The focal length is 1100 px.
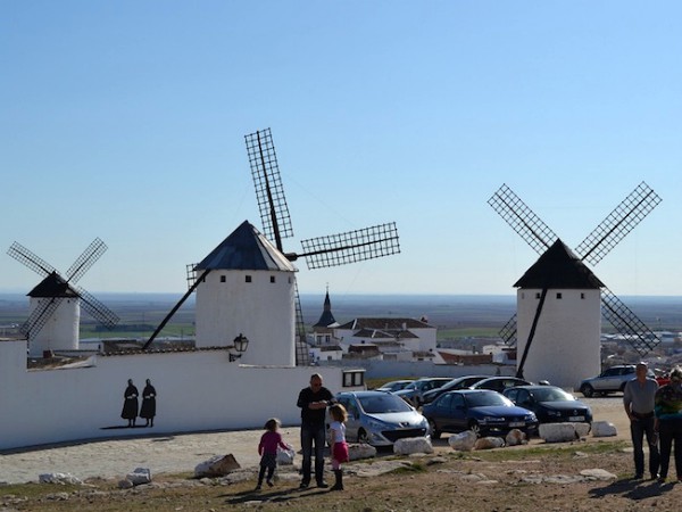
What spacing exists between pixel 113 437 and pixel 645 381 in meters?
15.9

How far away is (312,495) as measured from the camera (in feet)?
52.5

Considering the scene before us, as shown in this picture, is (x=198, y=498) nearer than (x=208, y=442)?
Yes

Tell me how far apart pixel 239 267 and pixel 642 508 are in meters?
23.9

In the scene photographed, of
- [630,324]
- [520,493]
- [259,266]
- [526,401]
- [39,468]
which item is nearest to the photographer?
[520,493]

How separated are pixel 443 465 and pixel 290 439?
30.7ft

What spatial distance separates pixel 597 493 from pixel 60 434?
16.2 meters

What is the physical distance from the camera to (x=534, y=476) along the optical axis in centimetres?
1698

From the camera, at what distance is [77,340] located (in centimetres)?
6084

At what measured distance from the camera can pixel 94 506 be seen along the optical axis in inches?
639

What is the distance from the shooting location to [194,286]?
37.2m

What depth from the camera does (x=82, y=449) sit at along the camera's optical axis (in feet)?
84.7

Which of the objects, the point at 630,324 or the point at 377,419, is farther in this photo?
the point at 630,324

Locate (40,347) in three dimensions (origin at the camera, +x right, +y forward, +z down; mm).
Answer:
(-15846, 58219, 4823)

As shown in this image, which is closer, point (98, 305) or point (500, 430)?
point (500, 430)

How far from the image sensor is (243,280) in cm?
3659

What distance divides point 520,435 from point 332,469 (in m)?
7.23

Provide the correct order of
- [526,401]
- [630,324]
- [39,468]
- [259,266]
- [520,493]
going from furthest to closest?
[630,324] → [259,266] → [526,401] → [39,468] → [520,493]

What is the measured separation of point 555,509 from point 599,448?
23.6 ft

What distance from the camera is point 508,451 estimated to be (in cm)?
2144

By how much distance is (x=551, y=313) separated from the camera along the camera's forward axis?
158 feet

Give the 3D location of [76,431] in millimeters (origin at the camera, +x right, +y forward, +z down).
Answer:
(-6666, 27859, 4429)

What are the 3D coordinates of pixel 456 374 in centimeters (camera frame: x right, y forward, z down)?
(556, 5325, 573)
